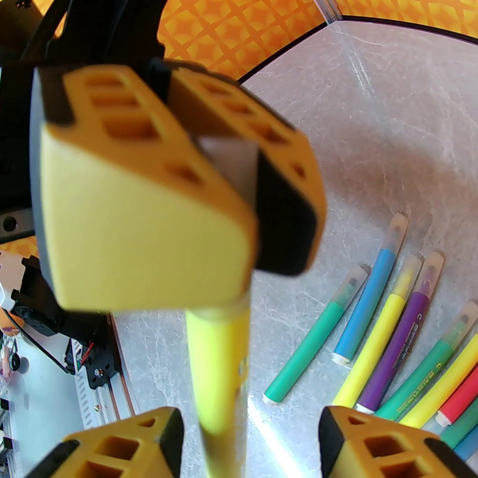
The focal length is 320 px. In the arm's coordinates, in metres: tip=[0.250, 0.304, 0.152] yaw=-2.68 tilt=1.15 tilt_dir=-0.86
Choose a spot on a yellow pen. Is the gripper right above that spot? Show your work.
Yellow pen: at (218, 364)
Going straight down, the gripper lands at: (249, 411)
Offset right in the image ≈ 0.012 m, after correcting for the viewing angle (in raw pixels, the point is left of the landing spot)
Offset up in the image ≈ 0.006 m
Image right, in the arm's axes = (cos(yaw), sin(yaw)) = (cos(-2.68), sin(-2.68)) = (-0.895, -0.445)
Image up, in the arm's axes = (-sin(yaw), cos(yaw)) = (0.445, -0.895)
Move = offset right × image right + offset up × image up = 0.012 × (-0.895, -0.445) + 0.006 × (0.445, -0.895) = (-0.008, -0.011) m
New position = tip + move = (0.250, 0.304) + (-0.008, -0.011) = (0.242, 0.293) m
Length of the move = √((-0.008)² + (-0.011)²) = 0.014 m
Lined up (within 0.02 m)? 0.014 < 0.02, so yes
